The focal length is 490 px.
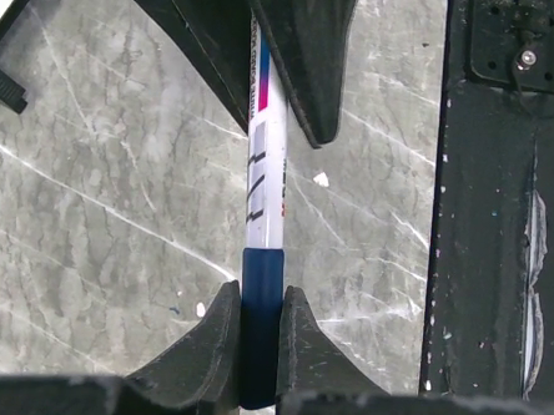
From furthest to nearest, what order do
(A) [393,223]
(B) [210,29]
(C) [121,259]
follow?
(A) [393,223], (C) [121,259], (B) [210,29]

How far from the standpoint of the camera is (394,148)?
0.312 meters

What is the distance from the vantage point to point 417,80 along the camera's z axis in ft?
1.061

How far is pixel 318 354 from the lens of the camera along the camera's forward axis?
92mm

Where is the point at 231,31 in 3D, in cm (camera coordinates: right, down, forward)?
(-1.1, -4.2, 12.0)

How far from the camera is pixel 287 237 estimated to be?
292 mm

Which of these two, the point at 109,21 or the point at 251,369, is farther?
the point at 109,21

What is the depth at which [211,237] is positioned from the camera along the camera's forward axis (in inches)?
11.32

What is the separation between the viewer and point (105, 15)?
309 mm

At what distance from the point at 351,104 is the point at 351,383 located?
0.257 metres

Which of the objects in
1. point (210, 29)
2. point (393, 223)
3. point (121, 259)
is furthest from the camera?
point (393, 223)

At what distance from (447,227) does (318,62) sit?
21.5 centimetres

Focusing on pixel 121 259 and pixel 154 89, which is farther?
pixel 154 89

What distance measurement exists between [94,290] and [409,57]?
0.245 metres

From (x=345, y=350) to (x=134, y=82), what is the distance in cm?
20.5

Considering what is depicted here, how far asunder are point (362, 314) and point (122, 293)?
0.140m

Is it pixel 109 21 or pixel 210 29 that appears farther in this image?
pixel 109 21

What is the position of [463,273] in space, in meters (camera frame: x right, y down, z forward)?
(0.116, 0.041, 0.298)

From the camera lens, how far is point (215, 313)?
0.387ft

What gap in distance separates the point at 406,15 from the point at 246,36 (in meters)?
0.245

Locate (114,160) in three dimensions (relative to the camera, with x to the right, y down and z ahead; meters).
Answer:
(-0.095, -0.027, 0.291)

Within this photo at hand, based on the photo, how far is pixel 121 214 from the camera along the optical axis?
0.934 ft

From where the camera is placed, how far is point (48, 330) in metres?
0.267
